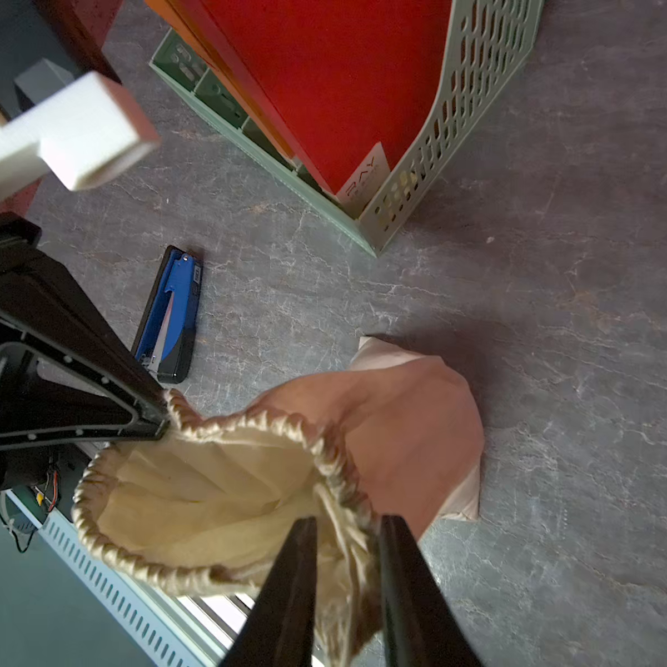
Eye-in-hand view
The left-right offset of the blue stapler near 162,346 with respect to the end effector is 221 millimeters to the left.
The axial distance from the jaws to the blue stapler near 162,346 is 330 millimeters.
